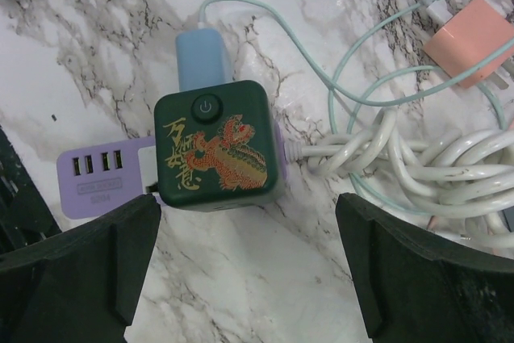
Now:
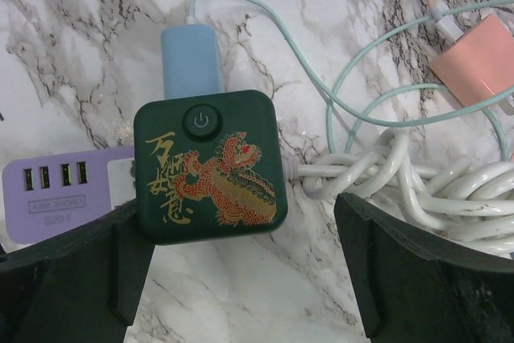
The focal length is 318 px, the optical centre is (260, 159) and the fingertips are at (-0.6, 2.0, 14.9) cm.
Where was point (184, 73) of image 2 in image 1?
[196, 68]
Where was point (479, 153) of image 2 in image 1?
[477, 128]
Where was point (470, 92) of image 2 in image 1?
[461, 70]
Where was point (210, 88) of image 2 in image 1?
[217, 81]
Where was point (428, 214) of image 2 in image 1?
[419, 183]
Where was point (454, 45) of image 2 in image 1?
[443, 27]
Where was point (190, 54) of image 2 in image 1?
[202, 52]
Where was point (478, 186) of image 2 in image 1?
[462, 152]
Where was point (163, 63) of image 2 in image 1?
[178, 63]
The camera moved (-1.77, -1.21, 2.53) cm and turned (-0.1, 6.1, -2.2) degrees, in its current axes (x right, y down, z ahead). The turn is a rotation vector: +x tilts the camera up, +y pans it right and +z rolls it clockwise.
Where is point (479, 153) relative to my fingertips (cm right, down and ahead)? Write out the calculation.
Same point in image 1: (477, 128)
Lens distortion: small
Without the rotation = (477, 128) rotated by (0.1, -6.1, 2.2) degrees = (432, 137)
Disparity in x = 432 - 479 = -47 px
Pixels from centre = 432 - 260 = 172 px
Depth = (focal length · move right - pixels from centre · move ahead) / disparity = (318 · (-1.77) - 172 · 2.53) / (-47) = (-562.86 - 435.16) / (-47) = -998.02 / (-47) = 21.2 cm
Right of the camera ≈ 14.8 cm
Down from the camera ≈ -0.4 cm
From the fingertips = (right, down, depth) - fingertips = (14.8, -0.4, 21.2) - (-0.6, 2.0, 14.9) = (15.4, -2.4, 6.3) cm
Would closing now pinch that exact spot? no
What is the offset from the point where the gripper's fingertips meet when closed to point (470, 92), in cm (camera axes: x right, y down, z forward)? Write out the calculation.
Same point in image 1: (461, 70)
Lens distortion: small
Without the rotation = (461, 70) rotated by (0.1, -6.1, 2.2) degrees = (420, 81)
Disparity in x = 420 - 470 = -50 px
Pixels from centre = 420 - 260 = 160 px
Depth = (focal length · move right - pixels from centre · move ahead) / disparity = (318 · (-1.77) - 160 · 2.53) / (-50) = (-562.86 - 404.8) / (-50) = -967.66 / (-50) = 19.4 cm
Right of the camera ≈ 13.0 cm
Down from the camera ≈ -4.1 cm
From the fingertips = (right, down, depth) - fingertips = (13.0, -4.1, 19.4) - (-0.6, 2.0, 14.9) = (13.6, -6.1, 4.5) cm
Would closing now pinch that exact spot? no
